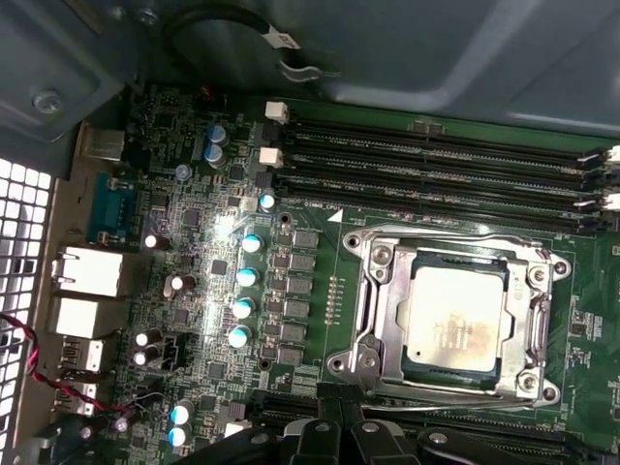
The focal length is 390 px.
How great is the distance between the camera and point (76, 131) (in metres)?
0.149

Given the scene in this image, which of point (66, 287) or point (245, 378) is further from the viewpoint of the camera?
point (245, 378)

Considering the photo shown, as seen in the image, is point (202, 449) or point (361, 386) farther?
point (361, 386)

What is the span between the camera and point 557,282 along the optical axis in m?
0.172

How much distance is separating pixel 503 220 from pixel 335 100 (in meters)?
0.095

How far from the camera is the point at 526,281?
167 millimetres

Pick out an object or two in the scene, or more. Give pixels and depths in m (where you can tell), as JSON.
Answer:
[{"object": "thin wire lever", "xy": [424, 408]}, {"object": "cpu cover", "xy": [385, 290], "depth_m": 0.167}]

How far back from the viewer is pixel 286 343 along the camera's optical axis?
17.0 centimetres

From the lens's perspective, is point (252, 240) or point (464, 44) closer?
point (464, 44)

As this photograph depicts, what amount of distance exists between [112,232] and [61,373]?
63 millimetres

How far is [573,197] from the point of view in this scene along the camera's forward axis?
17.1 centimetres

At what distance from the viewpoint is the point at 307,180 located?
0.578 feet

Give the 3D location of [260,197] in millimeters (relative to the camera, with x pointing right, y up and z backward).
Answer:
(-21, 18, -170)

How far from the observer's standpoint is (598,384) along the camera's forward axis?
16.9 cm

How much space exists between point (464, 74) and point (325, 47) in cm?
5.4

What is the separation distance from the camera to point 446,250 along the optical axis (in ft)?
0.558

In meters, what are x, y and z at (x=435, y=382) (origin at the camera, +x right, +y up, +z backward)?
(0.056, -0.063, -0.168)

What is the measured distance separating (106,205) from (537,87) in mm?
184
